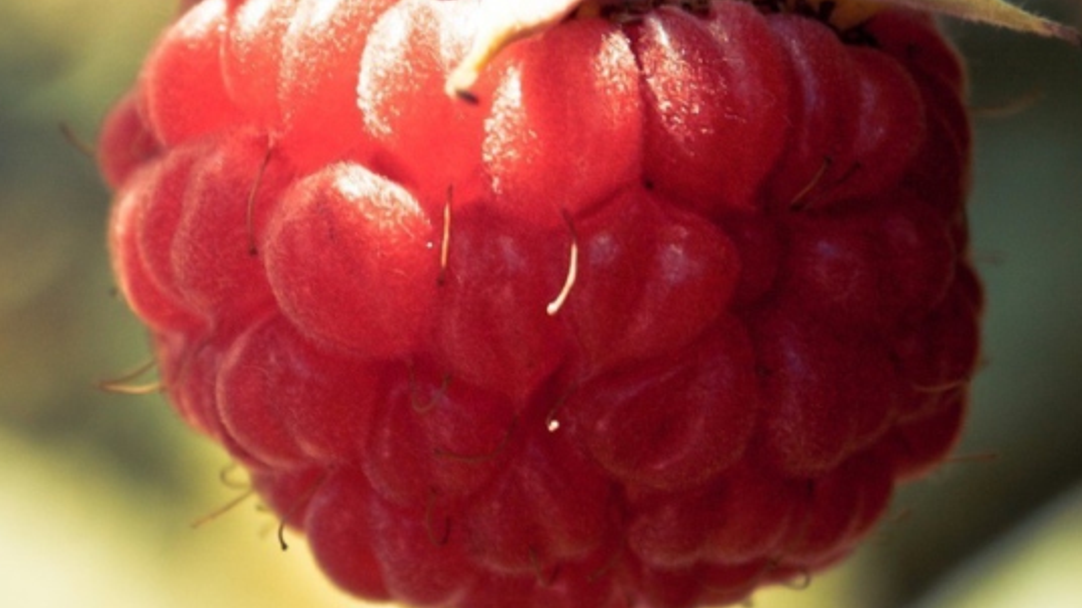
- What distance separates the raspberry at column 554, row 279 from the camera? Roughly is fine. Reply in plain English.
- The raspberry at column 554, row 279 sits 0.06 meters from the camera.
